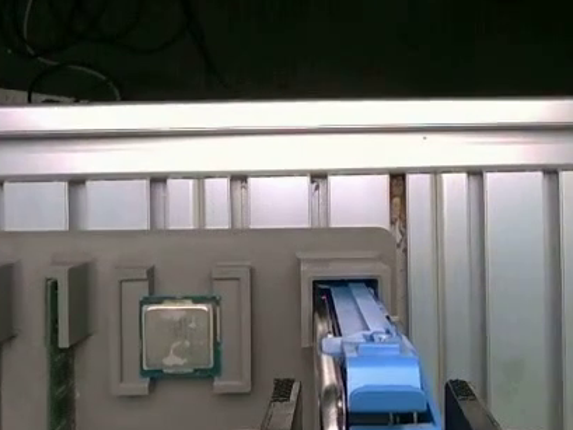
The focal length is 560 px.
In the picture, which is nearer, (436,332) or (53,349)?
(53,349)

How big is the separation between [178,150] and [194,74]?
872 mm

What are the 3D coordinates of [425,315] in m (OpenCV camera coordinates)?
(0.071, 0.051, 0.279)

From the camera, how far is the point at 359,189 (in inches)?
10.93

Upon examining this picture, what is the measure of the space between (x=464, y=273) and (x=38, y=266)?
0.21 metres

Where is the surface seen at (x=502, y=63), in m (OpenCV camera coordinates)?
(0.442, -0.310, 1.083)

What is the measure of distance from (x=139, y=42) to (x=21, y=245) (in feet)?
3.02

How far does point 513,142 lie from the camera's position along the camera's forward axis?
0.898 ft

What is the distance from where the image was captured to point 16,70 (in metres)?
1.13

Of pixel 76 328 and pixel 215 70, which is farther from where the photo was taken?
pixel 215 70

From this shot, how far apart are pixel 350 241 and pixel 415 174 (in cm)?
4.8

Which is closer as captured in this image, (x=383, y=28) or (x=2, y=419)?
(x=2, y=419)

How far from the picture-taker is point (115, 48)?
1114 mm

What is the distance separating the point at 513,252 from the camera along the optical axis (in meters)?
0.28

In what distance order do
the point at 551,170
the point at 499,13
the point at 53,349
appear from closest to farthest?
1. the point at 53,349
2. the point at 551,170
3. the point at 499,13

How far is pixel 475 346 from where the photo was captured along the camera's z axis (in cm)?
27.9

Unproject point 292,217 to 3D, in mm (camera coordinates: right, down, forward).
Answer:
(3, 1, 278)

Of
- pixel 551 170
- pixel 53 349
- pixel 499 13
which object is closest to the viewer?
pixel 53 349

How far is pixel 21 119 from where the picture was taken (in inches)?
11.09

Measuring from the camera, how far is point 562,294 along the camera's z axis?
0.28 metres

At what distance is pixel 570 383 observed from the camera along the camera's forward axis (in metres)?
0.28

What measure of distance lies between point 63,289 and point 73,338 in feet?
0.08

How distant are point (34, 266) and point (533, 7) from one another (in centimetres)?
111.0
